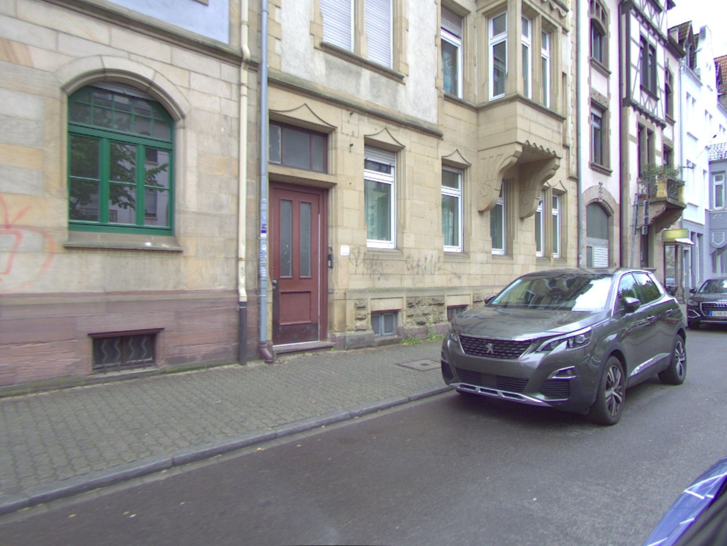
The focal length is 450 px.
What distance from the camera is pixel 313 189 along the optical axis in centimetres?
816

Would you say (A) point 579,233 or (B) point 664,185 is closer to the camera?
(A) point 579,233

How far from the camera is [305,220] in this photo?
26.9ft

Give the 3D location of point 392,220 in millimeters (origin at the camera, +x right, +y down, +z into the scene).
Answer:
(608, -1057, 9568)

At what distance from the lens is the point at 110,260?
5.61 m

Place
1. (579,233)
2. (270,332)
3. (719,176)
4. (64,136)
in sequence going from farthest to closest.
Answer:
(719,176)
(579,233)
(270,332)
(64,136)

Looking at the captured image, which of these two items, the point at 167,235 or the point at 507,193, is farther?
the point at 507,193

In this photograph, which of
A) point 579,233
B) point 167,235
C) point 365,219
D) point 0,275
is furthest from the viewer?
point 579,233

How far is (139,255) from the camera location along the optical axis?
586 cm

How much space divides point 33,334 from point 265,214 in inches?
134

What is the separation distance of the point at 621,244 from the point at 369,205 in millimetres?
12641

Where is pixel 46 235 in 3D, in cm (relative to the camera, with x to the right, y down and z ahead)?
(-376, -43, 513)

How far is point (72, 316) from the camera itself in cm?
527

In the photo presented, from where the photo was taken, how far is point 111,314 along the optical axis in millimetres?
5573

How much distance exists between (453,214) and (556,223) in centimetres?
520

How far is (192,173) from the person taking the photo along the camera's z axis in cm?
636

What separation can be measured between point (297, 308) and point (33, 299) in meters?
3.95

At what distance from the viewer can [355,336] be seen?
8.37 metres

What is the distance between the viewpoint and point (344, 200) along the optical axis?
27.3 ft

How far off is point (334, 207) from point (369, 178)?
128 cm

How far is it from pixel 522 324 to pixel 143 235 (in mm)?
4947

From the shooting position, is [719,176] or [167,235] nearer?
[167,235]

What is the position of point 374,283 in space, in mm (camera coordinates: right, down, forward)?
(203, 196, 8846)
